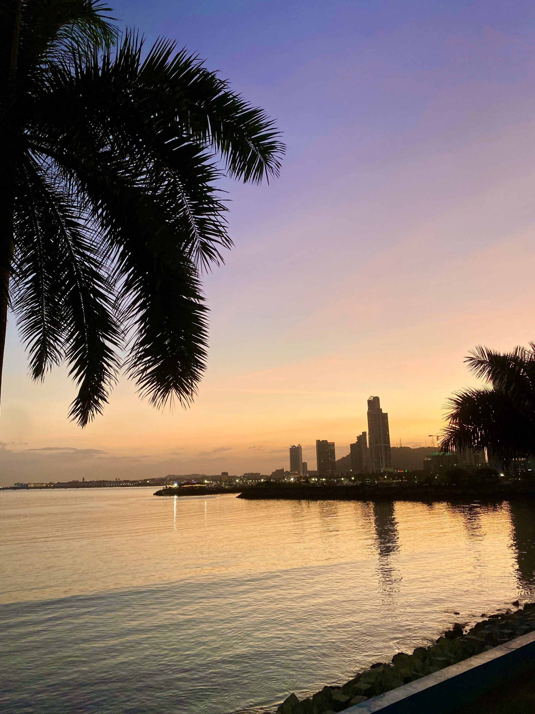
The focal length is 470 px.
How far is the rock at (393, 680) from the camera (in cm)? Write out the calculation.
Edges: (385, 664), (385, 692)
True span: about 32.0 cm
Apparent span = 692 - 664 = 28 px
Depth = focal length * true span / apparent span = 470 * 32.0 / 28 = 537.1 cm
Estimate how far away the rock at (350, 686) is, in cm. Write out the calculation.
Edges: (360, 674), (341, 693)
True span: about 32.4 cm
Apparent span = sqrt((360 - 341)^2 + (693 - 674)^2) = 27 px
Depth = focal length * true span / apparent span = 470 * 32.4 / 27 = 564.0 cm
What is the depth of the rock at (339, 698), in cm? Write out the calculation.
Edges: (337, 688), (337, 711)
True span: about 25.1 cm
Apparent span = 711 - 688 = 23 px
Depth = focal length * true span / apparent span = 470 * 25.1 / 23 = 512.9 cm
